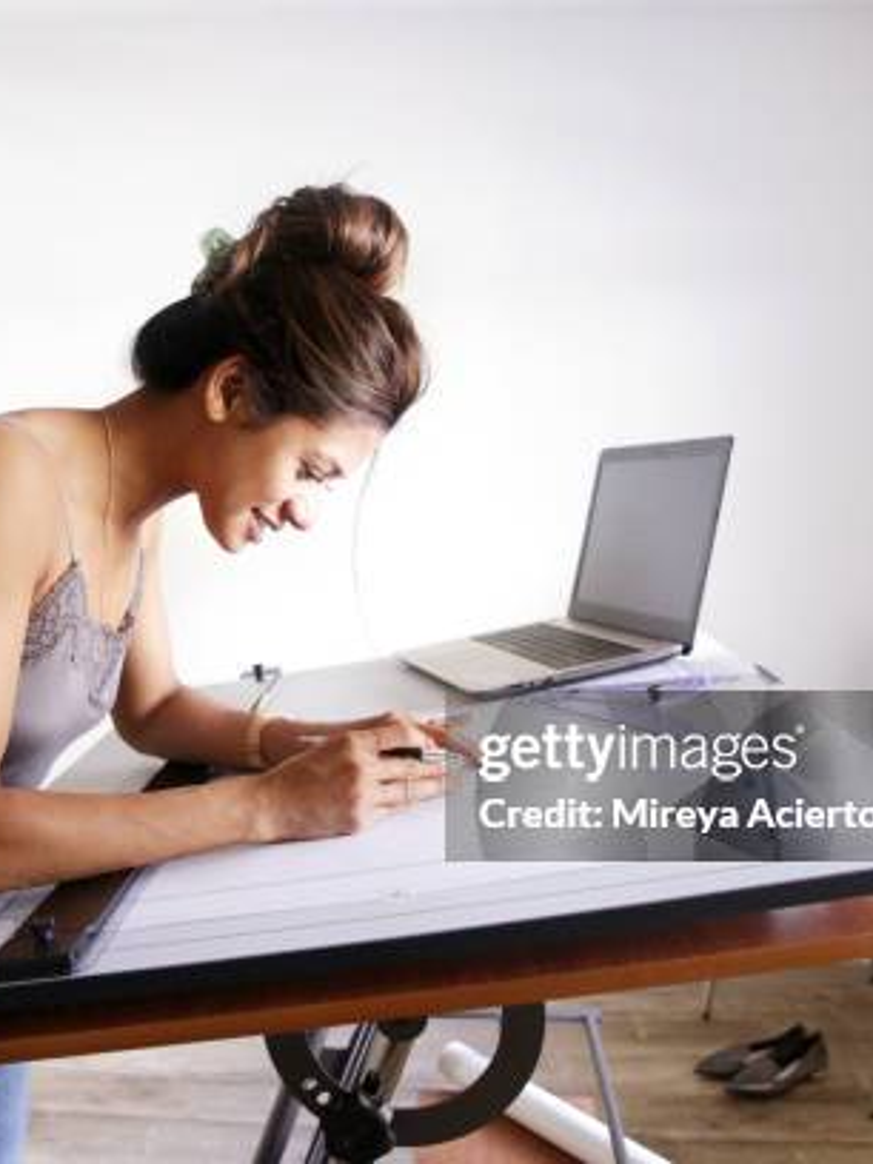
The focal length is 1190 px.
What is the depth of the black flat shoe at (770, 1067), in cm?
223.4
